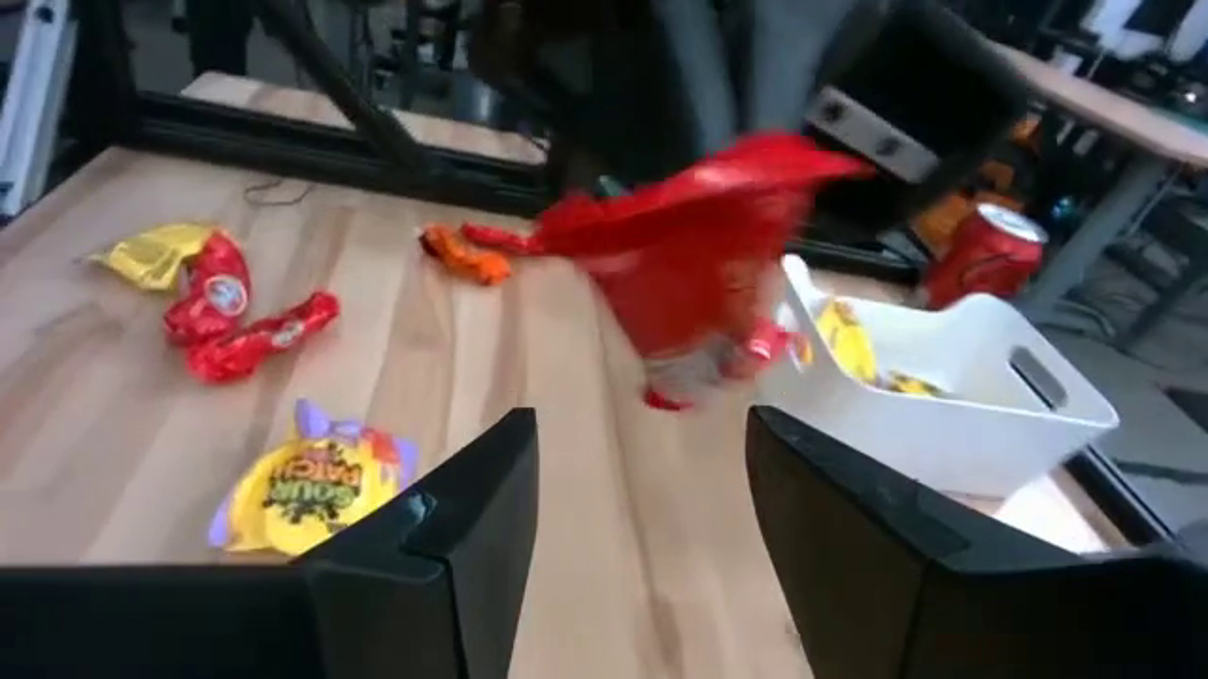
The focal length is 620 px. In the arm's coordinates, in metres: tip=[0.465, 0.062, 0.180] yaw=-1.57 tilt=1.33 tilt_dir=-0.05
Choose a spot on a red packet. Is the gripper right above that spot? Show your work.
Red packet: at (703, 255)
Where the gripper would land: (660, 439)
Gap right in the picture ≈ -0.005 m (as if seen from straight overhead; perspective puts the point's pixel right of the landing spot)
Gap up in the picture ≈ -0.001 m
Picture right, in the arm's axes = (cos(yaw), sin(yaw)) = (cos(-1.57), sin(-1.57)) = (0.001, -1.000)
Picture up, in the arm's axes = (-sin(yaw), cos(yaw)) = (1.000, 0.001)
Move = gap right × picture right + gap up × picture up = -0.005 × (0.001, -1.000) + (-0.001) × (1.000, 0.001) = (-0.001, 0.005) m
Target = tip + move = (0.465, 0.062) + (-0.001, 0.005) = (0.464, 0.067) m
Distance to move = √((-0.001)² + 0.005²) = 0.005 m
Lined up (within 0.02 m)? 0.005 < 0.02, so yes
